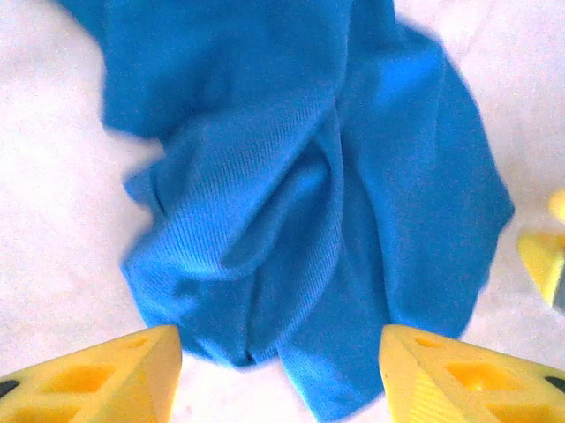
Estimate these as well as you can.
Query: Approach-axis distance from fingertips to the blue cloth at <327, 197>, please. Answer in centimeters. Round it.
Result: Roughly 10 centimeters.
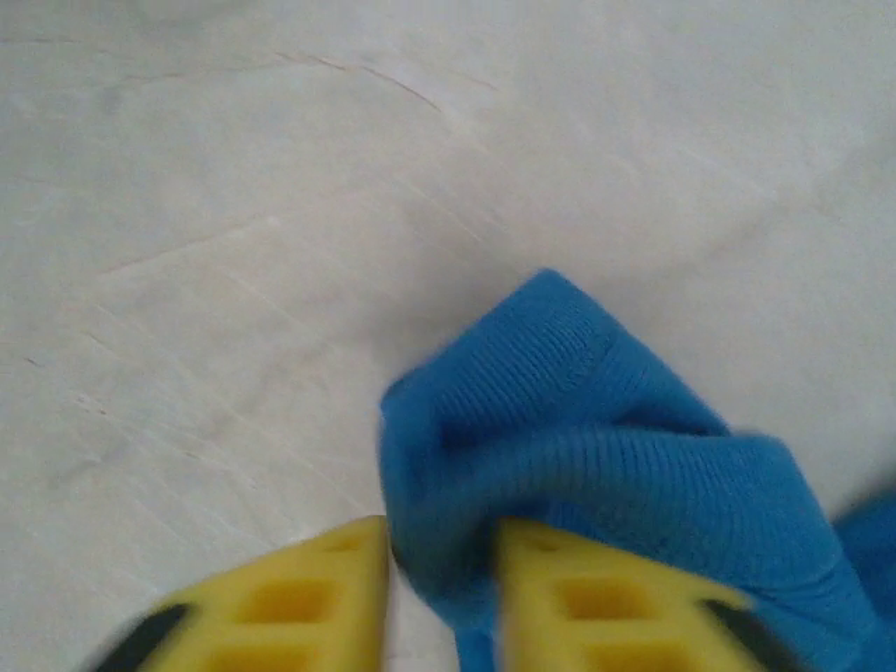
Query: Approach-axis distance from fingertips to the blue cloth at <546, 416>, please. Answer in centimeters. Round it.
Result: Roughly 2 centimeters.
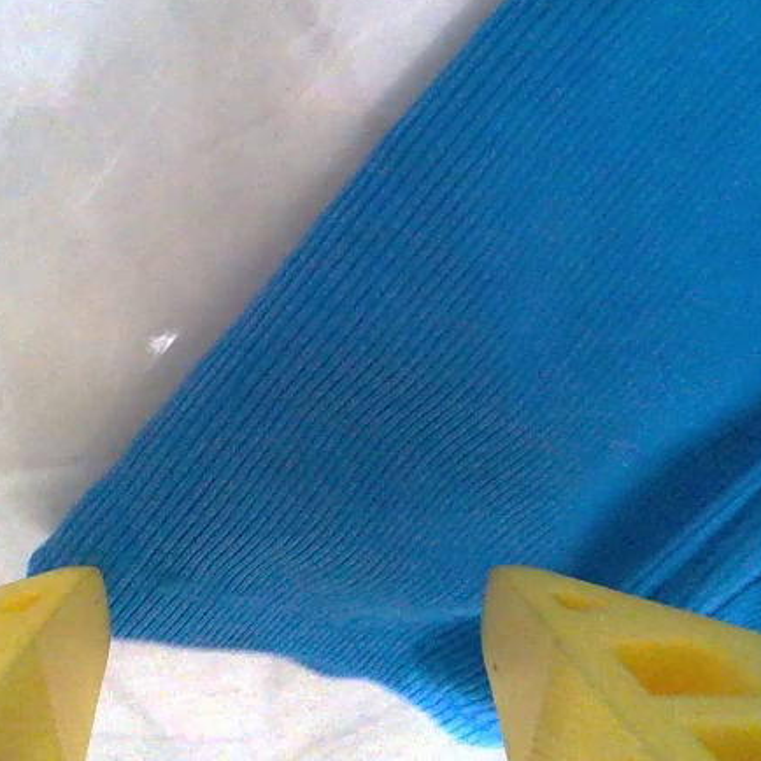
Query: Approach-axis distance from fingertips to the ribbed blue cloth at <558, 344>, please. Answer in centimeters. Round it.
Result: Roughly 3 centimeters.
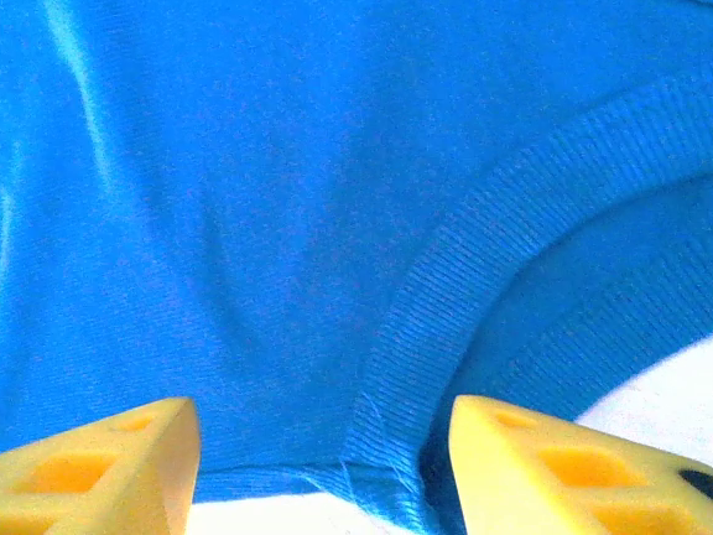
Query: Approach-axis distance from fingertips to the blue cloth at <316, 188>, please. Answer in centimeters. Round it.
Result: Roughly 7 centimeters.
